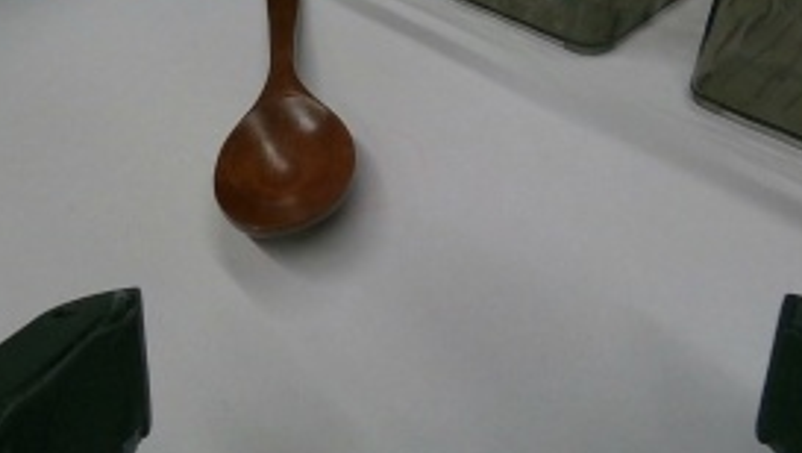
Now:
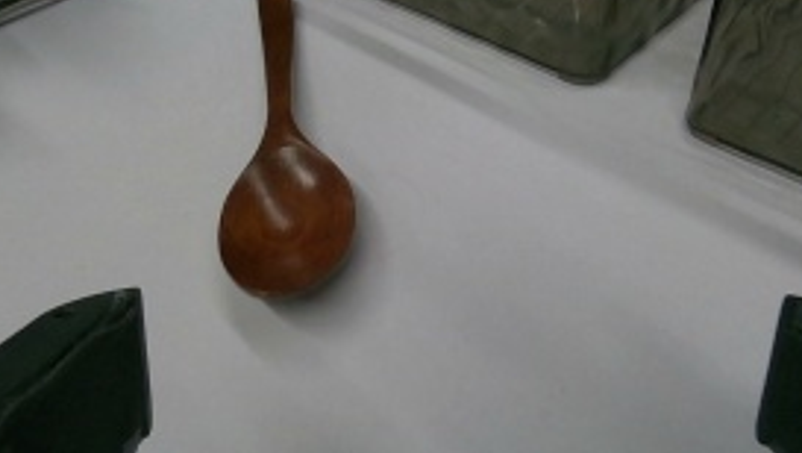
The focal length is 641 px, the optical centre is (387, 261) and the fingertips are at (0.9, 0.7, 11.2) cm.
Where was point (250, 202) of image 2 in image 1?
[248, 146]
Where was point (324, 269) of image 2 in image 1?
[320, 210]
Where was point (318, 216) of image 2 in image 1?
[317, 164]
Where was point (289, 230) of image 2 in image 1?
[286, 175]
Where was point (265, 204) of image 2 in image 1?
[264, 149]
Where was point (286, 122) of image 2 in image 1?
[288, 76]
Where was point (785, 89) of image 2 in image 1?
[794, 56]
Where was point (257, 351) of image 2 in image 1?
[247, 291]
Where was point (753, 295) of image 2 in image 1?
[755, 254]
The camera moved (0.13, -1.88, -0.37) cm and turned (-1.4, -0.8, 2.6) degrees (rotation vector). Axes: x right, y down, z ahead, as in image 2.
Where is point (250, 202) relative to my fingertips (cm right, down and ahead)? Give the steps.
Same point in image 1: (248, 146)
Lens distortion: small
Corrected for the turn = (248, 146) rotated by (1.4, 0.8, -2.6) degrees = (251, 136)
Disparity in y = 136 - 202 = -66 px
Pixels from centre = 136 - 261 = -125 px
Depth = (focal length * move down - pixels from centre * move ahead) / disparity = (641 * (-1.88) - (-125) * (-0.37)) / (-66) = (-1205.08 - 46.25) / (-66) = -1251.33 / (-66) = 19.0 cm
Right of the camera = (x - centre x) * depth / focal length = (250 - 387) * 19.0 / 641 = -4.1 cm
Down from the camera = (y - centre y) * depth / focal length = (202 - 261) * 19.0 / 641 = -1.7 cm
From the fingertips = (right, down, depth) - fingertips = (-4.1, -1.7, 19.0) - (0.9, 0.7, 11.2) = (-5.0, -2.4, 7.8) cm
Between the fingers? no
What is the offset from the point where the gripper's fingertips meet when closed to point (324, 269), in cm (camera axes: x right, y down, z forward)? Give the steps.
Same point in image 1: (320, 210)
Lens distortion: small
Corrected for the turn = (320, 210) rotated by (1.4, 0.8, -2.6) degrees = (326, 197)
Disparity in y = 197 - 269 = -72 px
Pixels from centre = 197 - 261 = -64 px
Depth = (focal length * move down - pixels from centre * move ahead) / disparity = (641 * (-1.88) - (-64) * (-0.37)) / (-72) = (-1205.08 - 23.68) / (-72) = -1228.76 / (-72) = 17.1 cm
Right of the camera = (x - centre x) * depth / focal length = (324 - 387) * 17.1 / 641 = -1.7 cm
Down from the camera = (y - centre y) * depth / focal length = (269 - 261) * 17.1 / 641 = 0.2 cm
From the fingertips = (right, down, depth) - fingertips = (-1.7, 0.2, 17.1) - (0.9, 0.7, 11.2) = (-2.6, -0.5, 5.9) cm
Between the fingers? no
